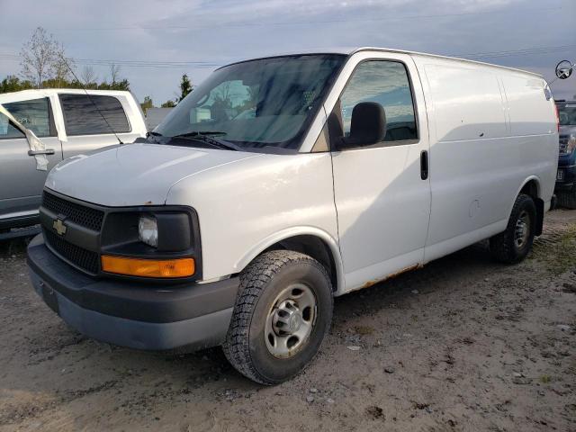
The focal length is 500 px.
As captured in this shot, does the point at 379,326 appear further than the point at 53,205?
Yes

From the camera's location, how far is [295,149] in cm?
301

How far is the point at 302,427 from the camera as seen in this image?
8.71 feet

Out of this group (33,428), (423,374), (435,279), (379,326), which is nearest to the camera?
(33,428)

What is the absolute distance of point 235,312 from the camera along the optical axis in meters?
2.76

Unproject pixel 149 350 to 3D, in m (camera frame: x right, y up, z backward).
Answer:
(-0.70, -0.68, -2.53)

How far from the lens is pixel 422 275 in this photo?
524 cm

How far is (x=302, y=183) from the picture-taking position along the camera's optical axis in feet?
9.82

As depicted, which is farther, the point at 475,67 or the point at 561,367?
the point at 475,67

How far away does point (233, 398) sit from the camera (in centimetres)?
294

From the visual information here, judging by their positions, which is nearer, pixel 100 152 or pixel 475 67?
pixel 100 152

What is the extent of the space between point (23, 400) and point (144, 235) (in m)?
1.31

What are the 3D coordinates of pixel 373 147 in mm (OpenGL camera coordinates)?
(593, 475, -3453)

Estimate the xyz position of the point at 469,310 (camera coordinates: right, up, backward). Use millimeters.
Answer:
(1554, -814, -4289)

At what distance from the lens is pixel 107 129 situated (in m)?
6.63

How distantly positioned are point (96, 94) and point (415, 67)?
14.7 feet

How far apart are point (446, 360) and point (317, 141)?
5.64 ft

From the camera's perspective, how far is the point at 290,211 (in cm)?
293

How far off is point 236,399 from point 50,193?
5.80 feet

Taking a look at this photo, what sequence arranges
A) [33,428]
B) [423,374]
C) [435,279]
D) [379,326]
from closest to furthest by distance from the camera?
[33,428] < [423,374] < [379,326] < [435,279]

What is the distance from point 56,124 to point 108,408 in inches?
173

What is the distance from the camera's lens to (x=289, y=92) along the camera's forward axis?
11.1 ft

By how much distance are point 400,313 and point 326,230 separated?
4.87 ft
